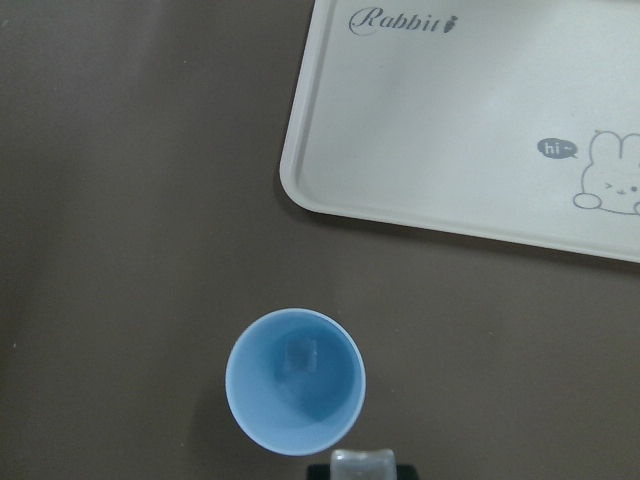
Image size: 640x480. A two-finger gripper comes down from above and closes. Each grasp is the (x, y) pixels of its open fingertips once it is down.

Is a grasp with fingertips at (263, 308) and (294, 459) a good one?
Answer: Yes

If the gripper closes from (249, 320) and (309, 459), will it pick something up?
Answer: Yes

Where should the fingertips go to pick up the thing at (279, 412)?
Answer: [[283, 304], [351, 436]]

